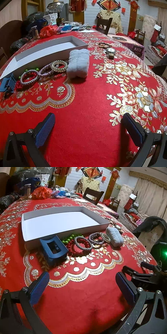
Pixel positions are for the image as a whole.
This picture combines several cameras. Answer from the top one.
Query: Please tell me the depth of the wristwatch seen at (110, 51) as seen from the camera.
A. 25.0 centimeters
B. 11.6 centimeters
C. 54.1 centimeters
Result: A.
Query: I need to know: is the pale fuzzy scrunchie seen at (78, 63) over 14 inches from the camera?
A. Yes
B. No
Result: B.
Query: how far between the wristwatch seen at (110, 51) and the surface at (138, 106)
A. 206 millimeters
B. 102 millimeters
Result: A.
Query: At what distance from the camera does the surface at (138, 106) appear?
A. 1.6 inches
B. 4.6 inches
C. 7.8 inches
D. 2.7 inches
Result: B.
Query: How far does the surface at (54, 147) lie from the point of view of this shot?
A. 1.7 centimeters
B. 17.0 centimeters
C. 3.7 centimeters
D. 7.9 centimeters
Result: D.
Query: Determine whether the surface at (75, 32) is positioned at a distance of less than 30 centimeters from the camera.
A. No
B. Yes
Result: A.
